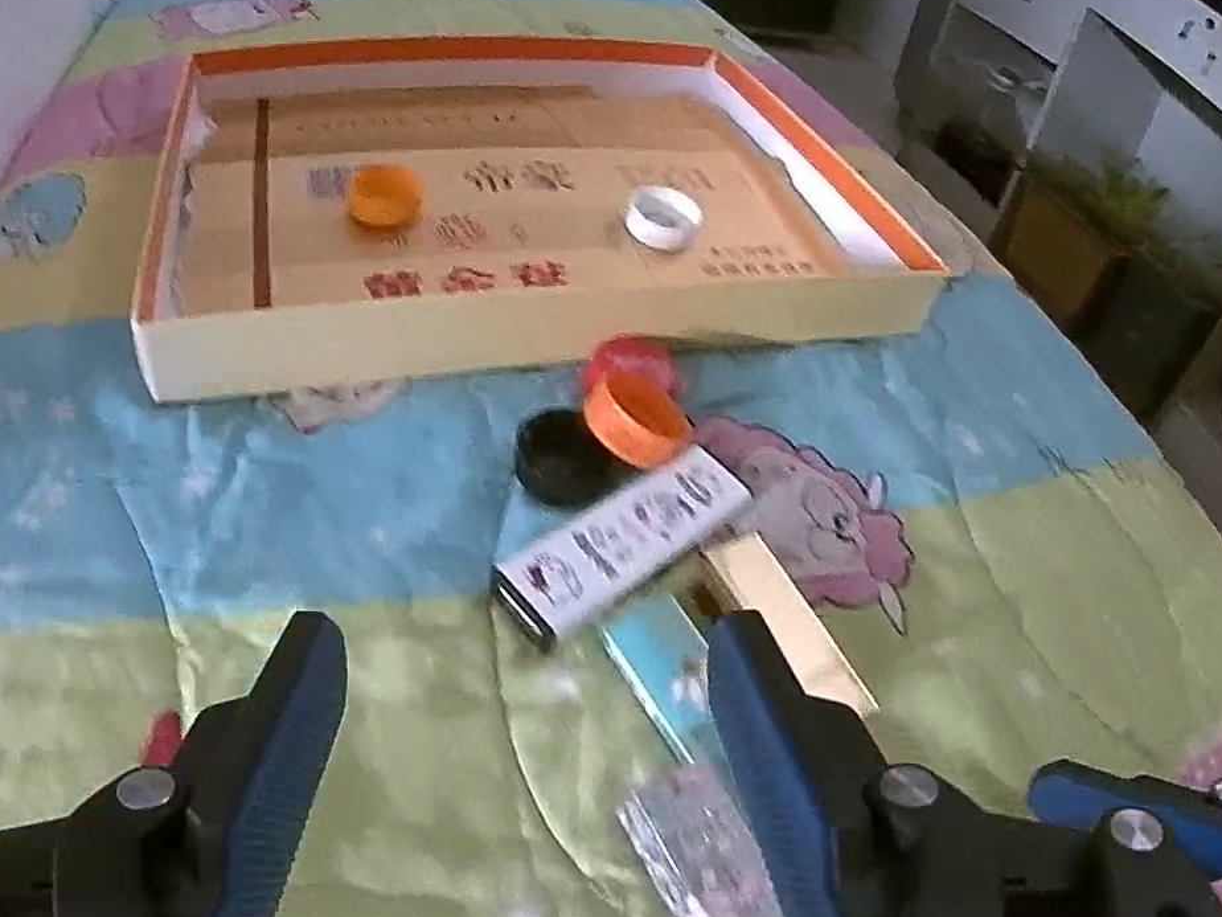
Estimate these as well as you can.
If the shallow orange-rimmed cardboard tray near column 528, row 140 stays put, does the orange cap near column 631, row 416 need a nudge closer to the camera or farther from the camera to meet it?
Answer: farther
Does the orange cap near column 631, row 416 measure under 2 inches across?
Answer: yes
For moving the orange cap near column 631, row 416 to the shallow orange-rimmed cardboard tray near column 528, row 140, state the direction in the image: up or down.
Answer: up
